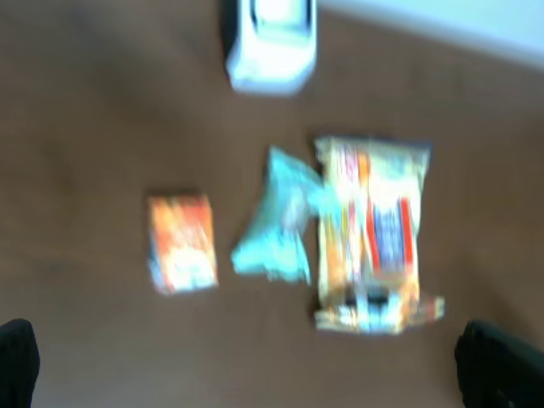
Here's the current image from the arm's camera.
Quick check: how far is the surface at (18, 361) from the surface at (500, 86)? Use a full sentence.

Measured in 3D, the distance from the surface at (18, 361) to the surface at (500, 86) is 78.3 cm.

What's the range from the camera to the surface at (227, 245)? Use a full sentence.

From where the picture was taken, the surface at (227, 245) is about 42.2 cm away.

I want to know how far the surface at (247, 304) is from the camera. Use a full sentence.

The z-distance from the camera to the surface at (247, 304) is 41.6 cm.

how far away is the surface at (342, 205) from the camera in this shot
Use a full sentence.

From where the picture was taken, the surface at (342, 205) is about 45.1 cm away.

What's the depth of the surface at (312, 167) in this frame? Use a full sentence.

Relative to the camera, the surface at (312, 167) sits at a depth of 49.4 cm.

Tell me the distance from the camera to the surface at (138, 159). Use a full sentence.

From the viewpoint of this photo, the surface at (138, 159) is 40.2 cm away.

